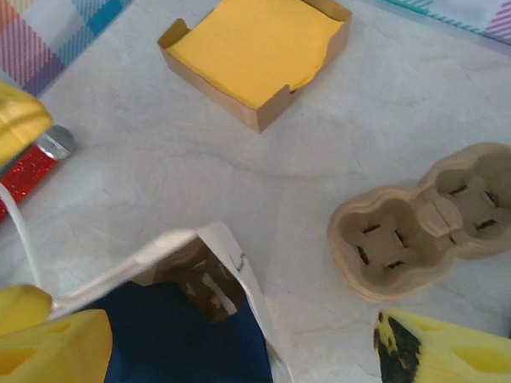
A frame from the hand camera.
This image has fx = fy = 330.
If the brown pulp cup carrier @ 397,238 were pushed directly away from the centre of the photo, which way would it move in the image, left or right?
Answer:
right
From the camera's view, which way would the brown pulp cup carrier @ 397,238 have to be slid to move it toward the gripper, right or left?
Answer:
left
